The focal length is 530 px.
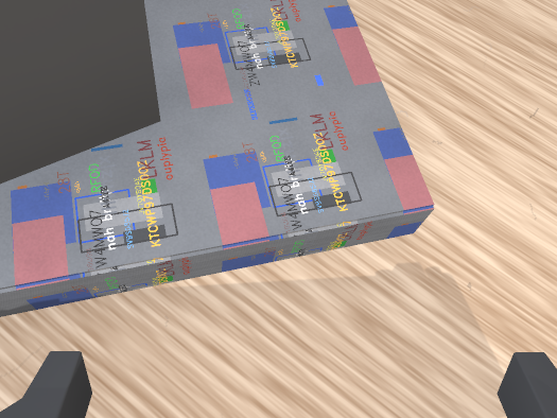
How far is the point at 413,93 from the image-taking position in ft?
0.653

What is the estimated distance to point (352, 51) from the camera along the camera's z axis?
0.180m

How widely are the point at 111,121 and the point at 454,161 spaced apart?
4.54 inches

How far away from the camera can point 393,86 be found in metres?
0.200

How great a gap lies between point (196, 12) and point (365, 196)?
0.283 ft

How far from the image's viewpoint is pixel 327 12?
18.6 centimetres

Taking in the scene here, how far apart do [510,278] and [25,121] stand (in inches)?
5.80

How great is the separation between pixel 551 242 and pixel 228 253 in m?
0.107

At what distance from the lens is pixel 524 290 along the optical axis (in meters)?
0.169

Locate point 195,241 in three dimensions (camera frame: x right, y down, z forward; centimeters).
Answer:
(-2.2, 0.9, 14.3)

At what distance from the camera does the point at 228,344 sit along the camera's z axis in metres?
0.151

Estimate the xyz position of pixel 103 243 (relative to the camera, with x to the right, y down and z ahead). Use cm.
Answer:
(-4.6, 0.9, 14.0)

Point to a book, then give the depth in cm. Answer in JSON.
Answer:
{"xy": [219, 157], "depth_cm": 15.5}

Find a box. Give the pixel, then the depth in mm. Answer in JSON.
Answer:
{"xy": [29, 57], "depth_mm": 113}

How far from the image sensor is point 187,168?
15.3 cm

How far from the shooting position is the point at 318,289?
0.530 feet
